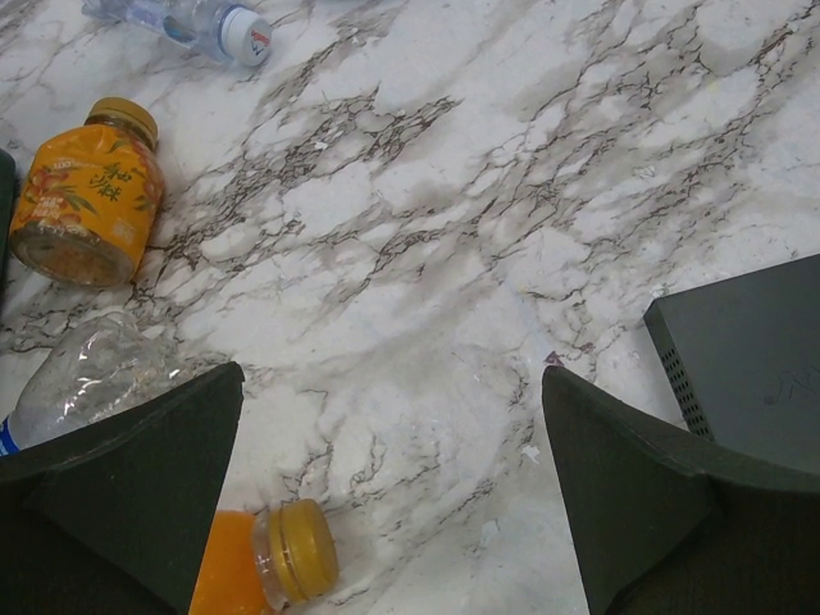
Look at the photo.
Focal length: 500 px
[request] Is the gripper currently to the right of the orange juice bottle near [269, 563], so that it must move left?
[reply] yes
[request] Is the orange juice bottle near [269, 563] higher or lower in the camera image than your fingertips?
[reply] lower
